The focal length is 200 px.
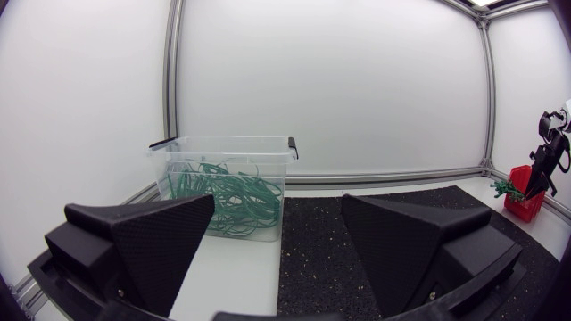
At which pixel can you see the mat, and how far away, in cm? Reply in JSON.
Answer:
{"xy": [322, 259], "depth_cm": 28.3}

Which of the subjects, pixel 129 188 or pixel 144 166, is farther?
pixel 144 166

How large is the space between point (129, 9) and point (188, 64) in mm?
289

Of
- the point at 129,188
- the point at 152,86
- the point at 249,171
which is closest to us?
the point at 249,171

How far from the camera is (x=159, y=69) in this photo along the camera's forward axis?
1.744 ft

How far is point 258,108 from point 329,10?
1.319ft

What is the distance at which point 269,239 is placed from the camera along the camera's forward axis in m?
0.350

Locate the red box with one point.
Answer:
[524, 204]

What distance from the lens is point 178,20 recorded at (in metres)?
0.532

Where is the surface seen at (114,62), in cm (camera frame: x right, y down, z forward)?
(-38.7, -19.7, 33.5)

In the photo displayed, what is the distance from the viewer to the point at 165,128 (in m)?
0.588

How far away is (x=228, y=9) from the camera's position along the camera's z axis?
54.7cm

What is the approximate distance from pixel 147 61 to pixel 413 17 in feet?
2.999

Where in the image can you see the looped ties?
[227, 201]

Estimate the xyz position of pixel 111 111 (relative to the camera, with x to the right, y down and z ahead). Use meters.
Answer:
(-0.387, -0.081, 0.352)

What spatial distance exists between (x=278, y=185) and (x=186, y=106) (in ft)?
1.543

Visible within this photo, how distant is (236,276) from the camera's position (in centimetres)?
25.6

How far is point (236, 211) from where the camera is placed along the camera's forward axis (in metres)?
0.337

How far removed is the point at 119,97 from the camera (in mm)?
373

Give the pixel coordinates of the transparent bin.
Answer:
(178, 160)

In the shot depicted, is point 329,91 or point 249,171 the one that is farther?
point 329,91
